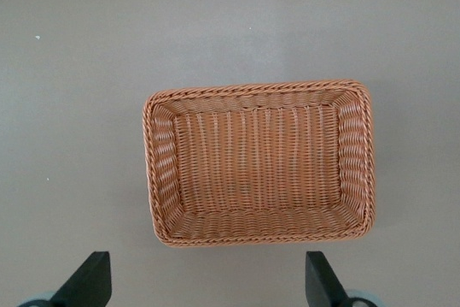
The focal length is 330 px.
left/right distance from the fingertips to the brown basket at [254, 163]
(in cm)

It comes to 5.2 centimetres to the right.

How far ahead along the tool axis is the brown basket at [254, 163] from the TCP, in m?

Around 0.391 metres forward.

